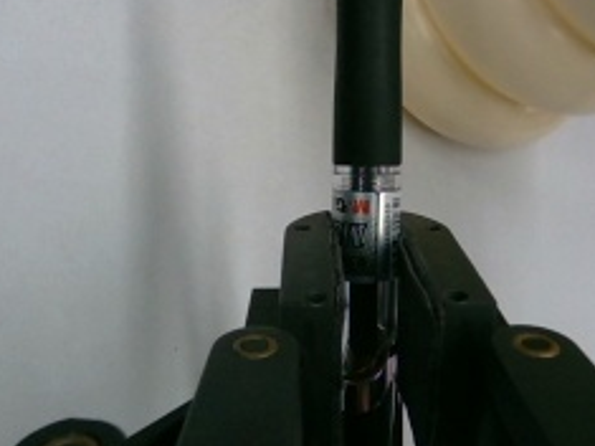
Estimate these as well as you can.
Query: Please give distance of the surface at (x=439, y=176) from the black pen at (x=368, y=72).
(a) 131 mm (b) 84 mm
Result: (a)
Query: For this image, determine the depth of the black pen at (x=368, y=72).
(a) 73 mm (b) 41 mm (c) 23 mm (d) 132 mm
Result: (a)
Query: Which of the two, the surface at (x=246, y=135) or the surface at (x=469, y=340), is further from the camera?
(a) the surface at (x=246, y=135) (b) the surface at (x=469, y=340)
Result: (a)
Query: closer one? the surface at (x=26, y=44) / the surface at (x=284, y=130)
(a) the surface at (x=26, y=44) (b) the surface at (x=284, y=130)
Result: (a)
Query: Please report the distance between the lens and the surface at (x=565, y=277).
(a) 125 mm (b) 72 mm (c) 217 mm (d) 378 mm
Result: (c)
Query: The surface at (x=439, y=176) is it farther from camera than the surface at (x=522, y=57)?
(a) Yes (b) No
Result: (a)
